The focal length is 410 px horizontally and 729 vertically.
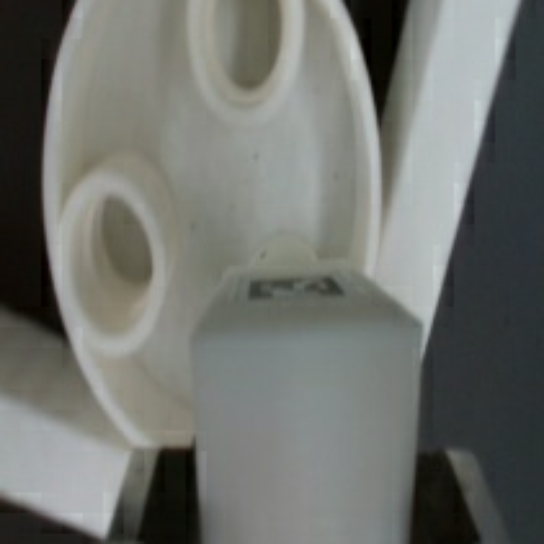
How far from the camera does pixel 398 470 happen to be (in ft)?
0.23

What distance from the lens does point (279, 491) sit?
6.8 cm

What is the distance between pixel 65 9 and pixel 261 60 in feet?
0.22

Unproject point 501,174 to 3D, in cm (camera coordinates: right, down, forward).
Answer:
(8.6, -2.1, 15.3)

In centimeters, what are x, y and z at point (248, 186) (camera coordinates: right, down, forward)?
(-0.8, -1.7, 14.3)

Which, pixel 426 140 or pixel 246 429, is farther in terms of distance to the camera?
pixel 426 140

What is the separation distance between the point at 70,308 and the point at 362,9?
111mm

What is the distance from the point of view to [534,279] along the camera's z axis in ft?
0.53

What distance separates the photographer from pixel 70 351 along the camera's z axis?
158 millimetres

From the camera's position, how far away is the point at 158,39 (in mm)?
131

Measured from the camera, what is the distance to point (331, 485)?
0.225ft

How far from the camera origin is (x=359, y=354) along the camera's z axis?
0.07 metres

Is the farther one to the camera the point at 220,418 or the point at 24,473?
the point at 24,473

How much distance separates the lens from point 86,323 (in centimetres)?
12.9

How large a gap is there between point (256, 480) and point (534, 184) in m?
0.14

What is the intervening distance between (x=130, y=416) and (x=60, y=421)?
2.3 cm

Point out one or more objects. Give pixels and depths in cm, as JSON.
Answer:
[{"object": "seat", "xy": [199, 223], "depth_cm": 14.5}]
